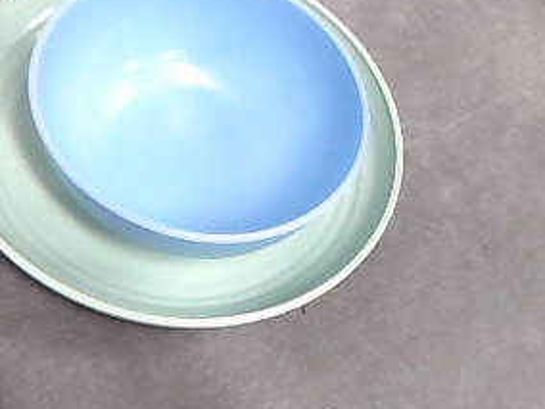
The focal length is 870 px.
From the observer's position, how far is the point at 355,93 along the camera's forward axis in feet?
1.27

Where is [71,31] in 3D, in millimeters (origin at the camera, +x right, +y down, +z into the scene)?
(-84, -73, 371)

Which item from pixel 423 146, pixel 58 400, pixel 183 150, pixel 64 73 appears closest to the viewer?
pixel 58 400

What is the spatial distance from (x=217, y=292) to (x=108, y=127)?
9.0 cm

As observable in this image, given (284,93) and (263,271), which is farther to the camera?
(284,93)

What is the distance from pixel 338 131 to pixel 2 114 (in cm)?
14.8

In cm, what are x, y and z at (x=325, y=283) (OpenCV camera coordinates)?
(2.3, 3.4, 37.1)

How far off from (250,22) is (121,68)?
2.48 inches

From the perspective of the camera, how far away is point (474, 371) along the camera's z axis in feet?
1.25

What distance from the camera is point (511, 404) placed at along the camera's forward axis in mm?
379

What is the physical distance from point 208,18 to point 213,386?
168 mm

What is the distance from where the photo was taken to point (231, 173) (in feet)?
1.30

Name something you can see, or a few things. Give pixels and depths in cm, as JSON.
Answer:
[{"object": "bowl", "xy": [196, 102], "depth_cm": 41.1}]

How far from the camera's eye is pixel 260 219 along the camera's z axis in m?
0.38

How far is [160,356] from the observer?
35.4cm

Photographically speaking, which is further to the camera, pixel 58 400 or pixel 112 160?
pixel 112 160

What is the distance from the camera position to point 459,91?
46.4cm

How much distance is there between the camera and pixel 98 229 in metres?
0.38
